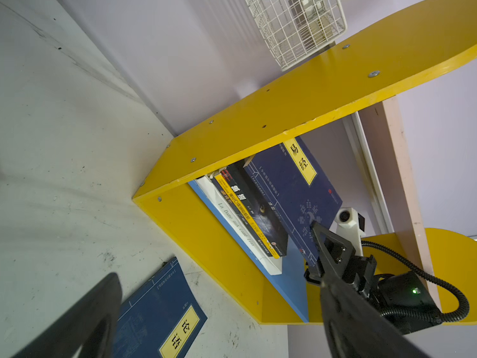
> Is the yellow label at column 176, row 345 leftward or rightward of the gripper?
Left.
> To aim at the navy book at column 162, row 317, where should the TCP go, across and up or down? Roughly is fine.
Left 10 centimeters and down 30 centimeters.
> Compute the lateral displacement of the white book at column 272, row 264 from the center of the fingertips. Roughly is fine.
Right 10 centimeters.
> For the hand to aim right at the yellow label at column 176, row 345, up or down according to its camera?
Down.
> How far ahead of your fingertips is the navy book at column 162, row 317, counting only the way the gripper faces? Roughly is fine.
16 centimeters.
